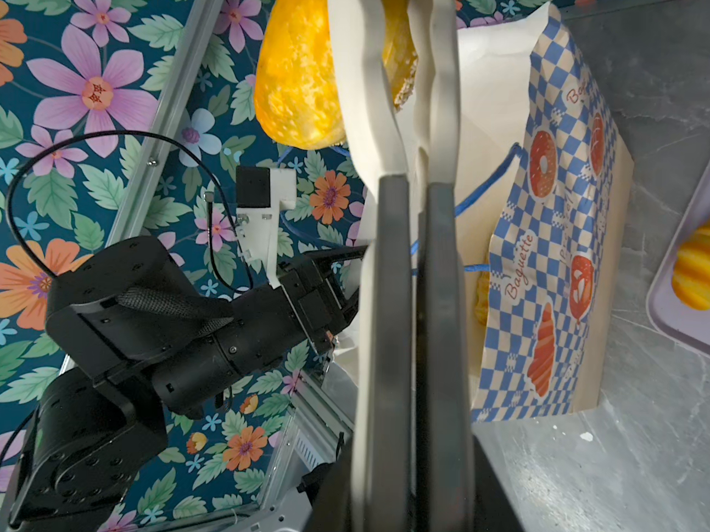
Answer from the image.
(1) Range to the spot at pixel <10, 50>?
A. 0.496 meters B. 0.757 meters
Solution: A
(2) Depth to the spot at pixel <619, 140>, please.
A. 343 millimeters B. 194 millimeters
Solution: A
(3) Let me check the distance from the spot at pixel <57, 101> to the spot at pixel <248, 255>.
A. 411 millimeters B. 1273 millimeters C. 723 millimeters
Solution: A
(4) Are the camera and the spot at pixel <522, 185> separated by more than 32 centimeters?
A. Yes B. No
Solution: B
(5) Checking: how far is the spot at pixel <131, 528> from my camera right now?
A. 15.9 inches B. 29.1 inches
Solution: B
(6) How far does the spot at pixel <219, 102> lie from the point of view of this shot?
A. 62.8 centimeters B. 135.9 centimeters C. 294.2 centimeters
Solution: A
